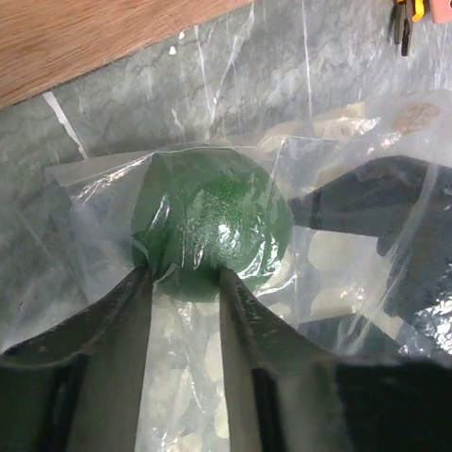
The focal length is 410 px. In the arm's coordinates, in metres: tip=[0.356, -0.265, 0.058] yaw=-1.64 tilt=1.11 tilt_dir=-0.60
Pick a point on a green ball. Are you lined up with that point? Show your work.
Green ball: at (211, 216)
Where the gripper would land if lowered vertically: (186, 276)
Gap right in the image: about 0.005 m
Gap up in the image: about 0.021 m
Image right, in the arm's axes = (cos(yaw), sin(yaw)) = (cos(-1.64), sin(-1.64)) = (-0.069, -0.998)
Image up, in the arm's axes = (-sin(yaw), cos(yaw)) = (0.998, -0.069)
Move = gap right * image right + gap up * image up = 0.005 * (-0.069, -0.998) + 0.021 * (0.998, -0.069) = (0.021, -0.006) m
Goal = tip + move = (0.356, -0.265) + (0.021, -0.006) = (0.377, -0.271) m
Length of the move = sqrt(0.021^2 + (-0.006)^2) = 0.022 m
Lined up (within 0.02 m)? 0.022 >= 0.02, so no
